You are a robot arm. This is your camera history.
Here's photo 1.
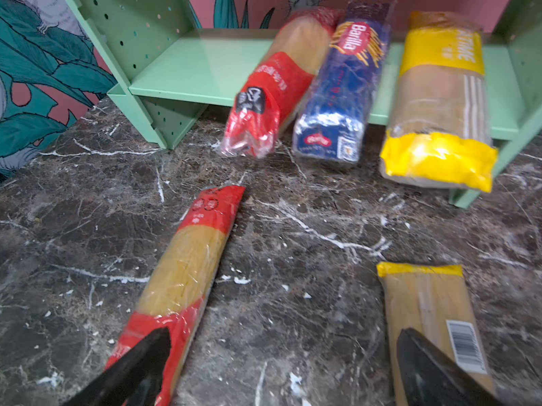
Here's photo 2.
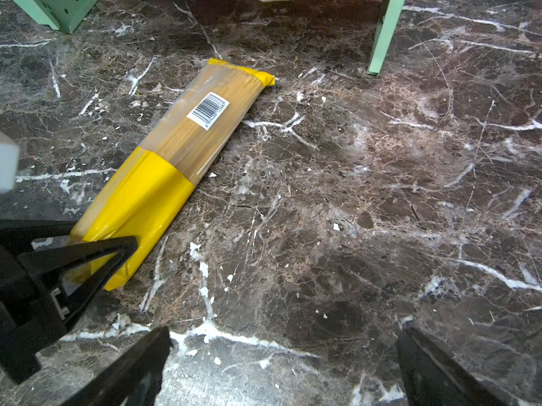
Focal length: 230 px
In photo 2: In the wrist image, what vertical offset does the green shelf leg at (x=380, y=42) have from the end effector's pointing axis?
Up: 127 millimeters.
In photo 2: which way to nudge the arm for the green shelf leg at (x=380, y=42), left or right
Right.
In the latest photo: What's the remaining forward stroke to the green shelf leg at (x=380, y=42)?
232 millimeters.
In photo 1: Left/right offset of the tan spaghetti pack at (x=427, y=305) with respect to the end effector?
Right: 150 millimeters.
